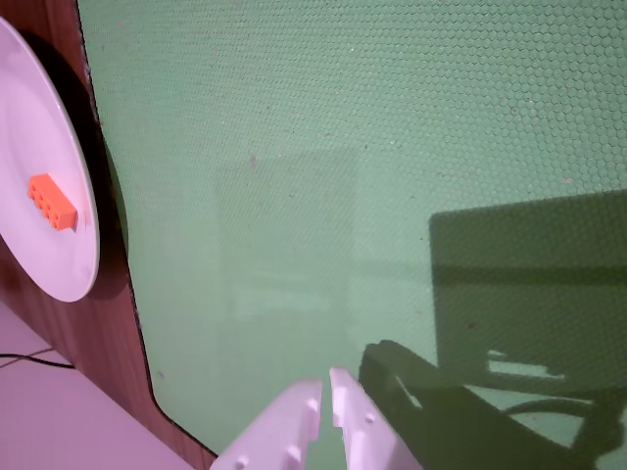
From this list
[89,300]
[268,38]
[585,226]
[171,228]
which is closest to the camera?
[585,226]

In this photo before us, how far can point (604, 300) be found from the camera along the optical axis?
0.08 m

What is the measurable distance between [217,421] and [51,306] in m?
0.25

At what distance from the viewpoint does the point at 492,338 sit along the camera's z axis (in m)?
0.10

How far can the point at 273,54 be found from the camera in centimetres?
11.1

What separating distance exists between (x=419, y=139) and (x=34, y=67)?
19.8 cm

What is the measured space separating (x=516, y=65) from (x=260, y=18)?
3.00 inches

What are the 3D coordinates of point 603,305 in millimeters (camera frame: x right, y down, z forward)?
(76, 12, 80)

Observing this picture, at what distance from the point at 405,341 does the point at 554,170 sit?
0.215 ft

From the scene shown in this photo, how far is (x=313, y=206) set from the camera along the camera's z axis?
0.398ft

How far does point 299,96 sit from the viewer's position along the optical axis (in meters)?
0.11

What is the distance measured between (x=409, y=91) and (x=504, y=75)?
2.1cm

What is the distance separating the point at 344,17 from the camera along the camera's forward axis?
0.09 metres

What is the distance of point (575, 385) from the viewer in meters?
0.09

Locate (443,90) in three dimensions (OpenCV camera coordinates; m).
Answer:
(0.040, -0.042, 0.086)

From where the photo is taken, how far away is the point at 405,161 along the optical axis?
9.7 centimetres

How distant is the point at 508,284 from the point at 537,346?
0.02 m

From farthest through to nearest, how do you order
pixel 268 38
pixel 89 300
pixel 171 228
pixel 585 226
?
pixel 89 300, pixel 171 228, pixel 268 38, pixel 585 226

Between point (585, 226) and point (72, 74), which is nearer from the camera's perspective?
point (585, 226)

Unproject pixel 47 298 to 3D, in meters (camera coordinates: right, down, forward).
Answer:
(-0.252, 0.043, 0.361)

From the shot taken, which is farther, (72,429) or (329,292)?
(72,429)

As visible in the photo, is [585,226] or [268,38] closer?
[585,226]

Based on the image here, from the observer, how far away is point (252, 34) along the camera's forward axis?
0.373ft
